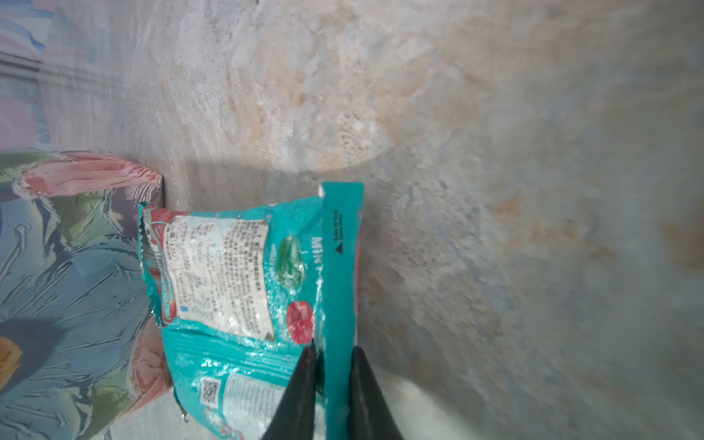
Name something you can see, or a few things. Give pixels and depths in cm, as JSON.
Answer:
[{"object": "teal packet", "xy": [237, 274], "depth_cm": 9.6}]

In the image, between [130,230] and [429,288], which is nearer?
[429,288]

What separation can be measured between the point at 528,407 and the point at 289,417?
68 millimetres

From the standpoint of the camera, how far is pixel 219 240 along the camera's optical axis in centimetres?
10.0

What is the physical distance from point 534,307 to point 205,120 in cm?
17.5

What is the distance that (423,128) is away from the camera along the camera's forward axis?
0.256 feet

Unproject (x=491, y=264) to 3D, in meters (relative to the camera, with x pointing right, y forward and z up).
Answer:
(0.046, 0.072, -0.012)

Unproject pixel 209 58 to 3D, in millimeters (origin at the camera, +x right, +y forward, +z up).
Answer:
(-69, 138, 85)

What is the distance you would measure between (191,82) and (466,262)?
17.6 centimetres

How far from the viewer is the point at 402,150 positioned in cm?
8.3

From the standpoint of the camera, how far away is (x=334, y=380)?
7.4 cm

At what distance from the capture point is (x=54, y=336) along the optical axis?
0.463 feet

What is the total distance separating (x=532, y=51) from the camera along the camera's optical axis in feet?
0.199

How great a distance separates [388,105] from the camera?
0.274 feet

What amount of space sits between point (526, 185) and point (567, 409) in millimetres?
57

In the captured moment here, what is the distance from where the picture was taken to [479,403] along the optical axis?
7.9cm

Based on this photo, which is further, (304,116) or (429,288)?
(304,116)

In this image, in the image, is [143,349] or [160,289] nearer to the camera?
[160,289]
